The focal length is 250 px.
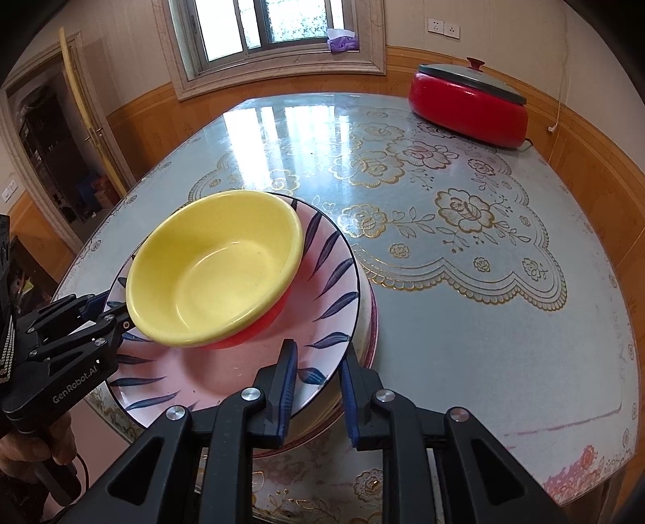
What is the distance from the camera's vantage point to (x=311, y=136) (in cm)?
37.8

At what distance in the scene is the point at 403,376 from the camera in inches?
6.07

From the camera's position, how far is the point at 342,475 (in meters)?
0.130

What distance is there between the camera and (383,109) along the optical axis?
0.480 m

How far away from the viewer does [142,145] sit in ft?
4.994

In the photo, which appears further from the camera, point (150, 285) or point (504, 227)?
point (504, 227)

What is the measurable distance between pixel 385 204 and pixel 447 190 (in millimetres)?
97

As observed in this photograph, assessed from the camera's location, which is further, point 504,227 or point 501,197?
point 501,197

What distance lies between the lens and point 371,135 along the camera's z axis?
369mm

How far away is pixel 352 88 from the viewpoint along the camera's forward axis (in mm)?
1025

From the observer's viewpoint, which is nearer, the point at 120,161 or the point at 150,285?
the point at 150,285

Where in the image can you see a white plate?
(369, 323)

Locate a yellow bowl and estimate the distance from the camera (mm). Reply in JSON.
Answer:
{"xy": [214, 266], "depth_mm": 135}

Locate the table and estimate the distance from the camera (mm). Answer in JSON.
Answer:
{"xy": [484, 323], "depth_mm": 170}

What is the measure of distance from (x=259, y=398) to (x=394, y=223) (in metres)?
0.216

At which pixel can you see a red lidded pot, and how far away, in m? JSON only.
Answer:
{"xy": [472, 105], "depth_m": 0.324}

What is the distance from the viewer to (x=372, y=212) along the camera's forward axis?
0.249m

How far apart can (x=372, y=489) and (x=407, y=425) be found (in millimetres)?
118

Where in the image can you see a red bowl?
(250, 331)

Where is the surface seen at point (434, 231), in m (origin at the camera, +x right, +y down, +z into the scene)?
(0.121, -0.051, 0.232)

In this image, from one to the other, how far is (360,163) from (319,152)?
2.77 inches

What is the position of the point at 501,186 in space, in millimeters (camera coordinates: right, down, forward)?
(280, -144, 279)
